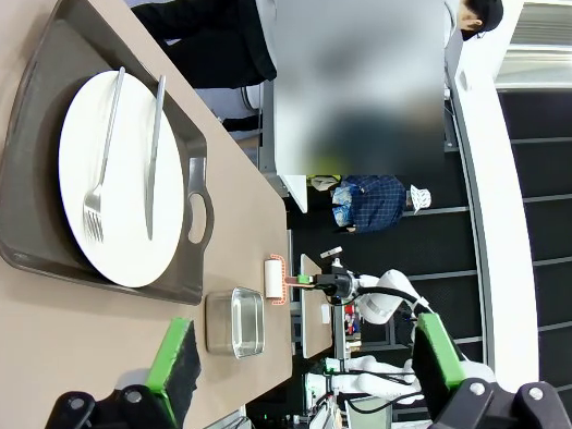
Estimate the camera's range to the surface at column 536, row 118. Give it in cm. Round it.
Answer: Approximately 368 cm.
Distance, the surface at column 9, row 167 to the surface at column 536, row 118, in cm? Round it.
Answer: Approximately 465 cm.
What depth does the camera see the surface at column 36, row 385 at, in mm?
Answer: Approximately 281 mm.
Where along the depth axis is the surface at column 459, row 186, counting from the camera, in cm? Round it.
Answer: Approximately 404 cm.
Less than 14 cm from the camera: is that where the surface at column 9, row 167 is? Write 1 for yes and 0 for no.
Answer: 0
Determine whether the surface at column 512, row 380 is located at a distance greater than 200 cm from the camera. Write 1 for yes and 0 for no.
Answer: 1
